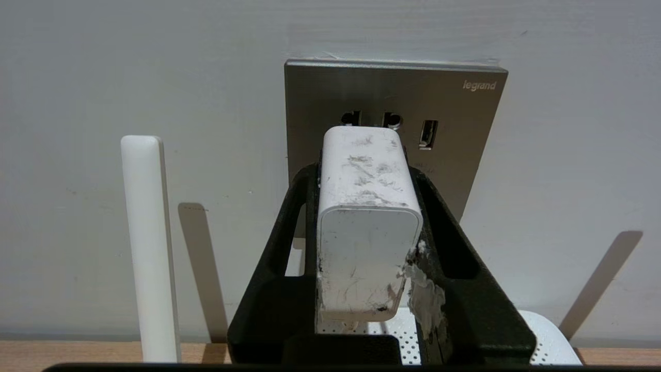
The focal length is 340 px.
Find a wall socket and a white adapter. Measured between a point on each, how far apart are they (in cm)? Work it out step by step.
Wall socket: pixel (430, 99), depth ≈ 12.8 cm
White adapter: pixel (370, 216), depth ≈ 9.0 cm
Offset across the image ≈ 5.0 cm
Depth offset = 12.8 - 9.0 = 3.8 cm
Straight-line distance = √(offset across the image² + depth offset²) = √(5.0² + 3.8²) = 6.3 cm
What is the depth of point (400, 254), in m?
0.099
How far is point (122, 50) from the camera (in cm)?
12.6
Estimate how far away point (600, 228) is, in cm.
17.8
